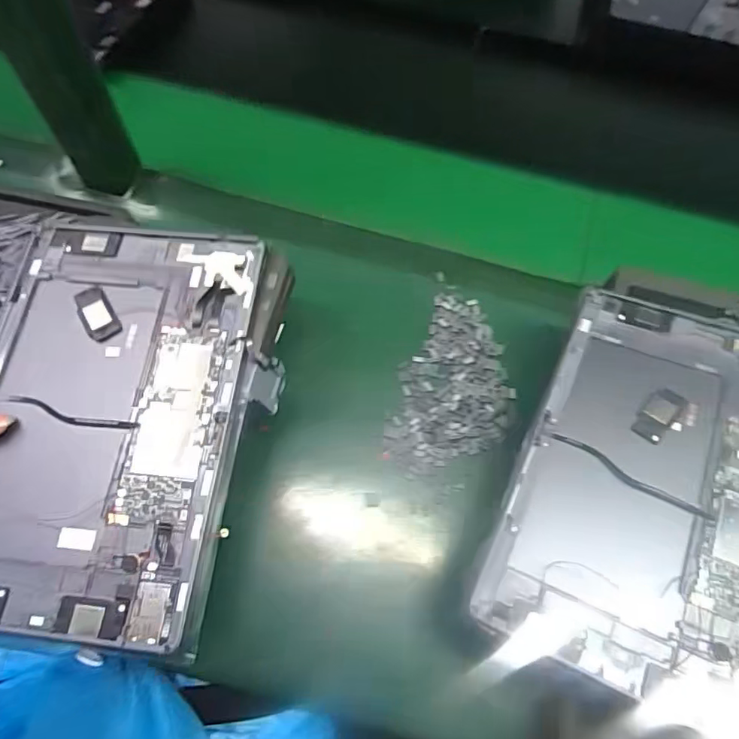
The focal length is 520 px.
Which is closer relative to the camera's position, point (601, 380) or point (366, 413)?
point (601, 380)

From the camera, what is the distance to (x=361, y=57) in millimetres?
690

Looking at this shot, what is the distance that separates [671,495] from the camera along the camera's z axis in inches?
12.40

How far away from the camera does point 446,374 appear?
0.44m

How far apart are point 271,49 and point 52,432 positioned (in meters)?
0.60

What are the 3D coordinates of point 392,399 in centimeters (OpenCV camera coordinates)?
(1.9, 2.6, 43.7)

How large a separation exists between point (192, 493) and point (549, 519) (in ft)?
0.71

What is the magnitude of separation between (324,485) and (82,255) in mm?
241

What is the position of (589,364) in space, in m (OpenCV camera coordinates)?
(0.157, -0.003, 0.368)

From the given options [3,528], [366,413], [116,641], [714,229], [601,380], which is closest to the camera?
[116,641]

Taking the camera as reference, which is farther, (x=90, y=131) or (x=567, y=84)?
(x=567, y=84)

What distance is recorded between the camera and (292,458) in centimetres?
41.6

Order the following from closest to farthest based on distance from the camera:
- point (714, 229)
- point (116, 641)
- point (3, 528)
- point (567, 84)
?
point (116, 641), point (3, 528), point (714, 229), point (567, 84)

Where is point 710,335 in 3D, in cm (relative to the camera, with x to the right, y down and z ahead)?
(24.4, -2.3, 36.8)

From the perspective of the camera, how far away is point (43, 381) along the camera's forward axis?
332mm

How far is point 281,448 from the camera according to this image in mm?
417

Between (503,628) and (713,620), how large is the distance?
4.49 inches

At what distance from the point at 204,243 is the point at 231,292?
0.05 m

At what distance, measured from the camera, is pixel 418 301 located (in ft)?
1.55

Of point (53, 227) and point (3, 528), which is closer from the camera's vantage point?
point (3, 528)

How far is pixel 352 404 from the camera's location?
1.431 ft

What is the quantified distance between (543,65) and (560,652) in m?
0.66

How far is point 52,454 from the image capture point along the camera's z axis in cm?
31.4
